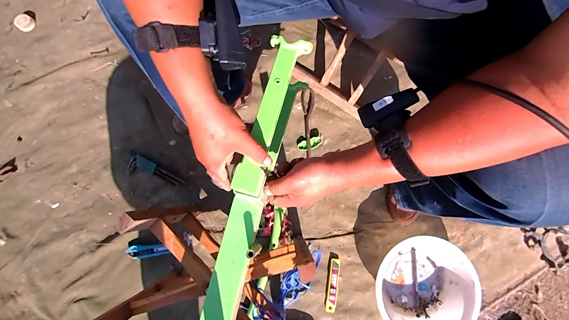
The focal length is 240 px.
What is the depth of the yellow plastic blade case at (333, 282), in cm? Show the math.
Edge pixels: (335, 253), (330, 312)
True span ≈ 16.0 cm
Apparent span = sqrt((335 - 330)^2 + (312 - 253)^2) = 59 px
Distance = focal length * true span / apparent span = 240 * 16.0 / 59 = 65.1 cm
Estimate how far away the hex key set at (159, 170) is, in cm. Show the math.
Edge pixels: (129, 152), (185, 182)
True span ≈ 18.2 cm
Apparent span = sqrt((185 - 129)^2 + (182 - 152)^2) = 64 px
Distance = focal length * true span / apparent span = 240 * 18.2 / 64 = 68.2 cm
